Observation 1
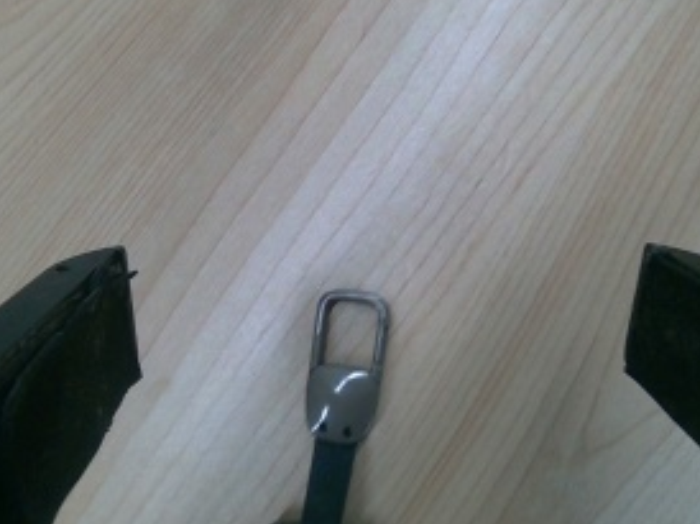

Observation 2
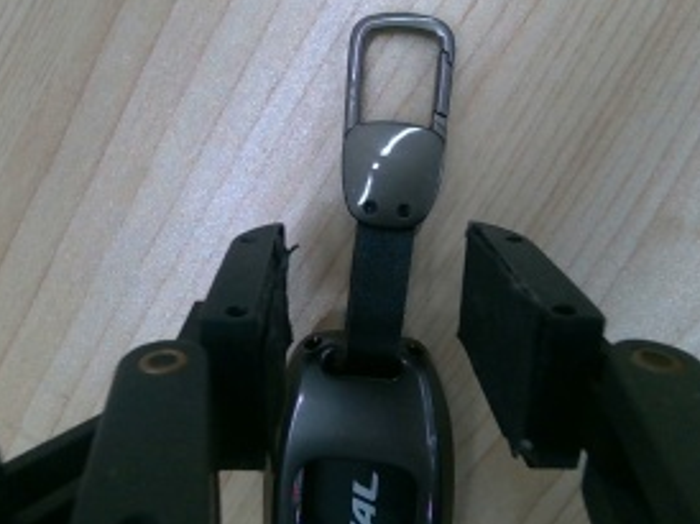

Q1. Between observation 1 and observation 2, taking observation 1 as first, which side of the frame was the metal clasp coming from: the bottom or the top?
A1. the bottom

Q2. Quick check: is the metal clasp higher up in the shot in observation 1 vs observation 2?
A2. no

